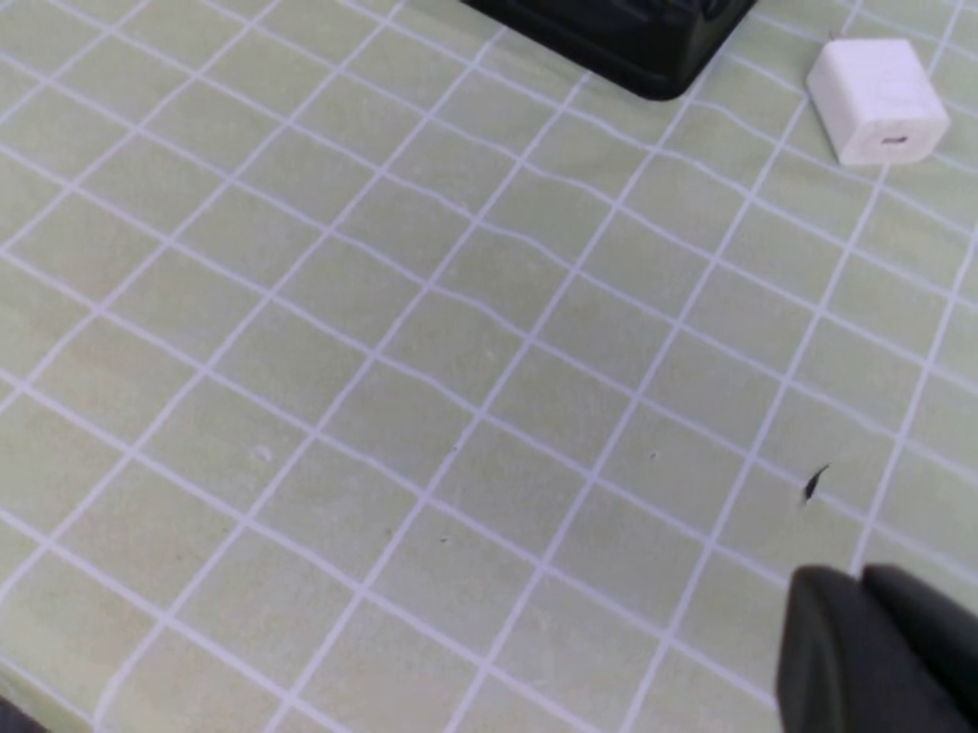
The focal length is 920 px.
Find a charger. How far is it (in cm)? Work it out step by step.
Location: (879, 100)
Edge pixels: (850, 39), (904, 163)
Apparent span = √((904 - 850)² + (163 - 39)²) = 135 px
Actual span ≈ 6.4 cm
Distance from the camera = focal length · actual span / apparent span = 920 · 6.4 / 135 = 43.6 cm
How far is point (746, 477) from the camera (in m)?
0.350
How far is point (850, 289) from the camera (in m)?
0.401
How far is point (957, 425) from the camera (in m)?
0.374
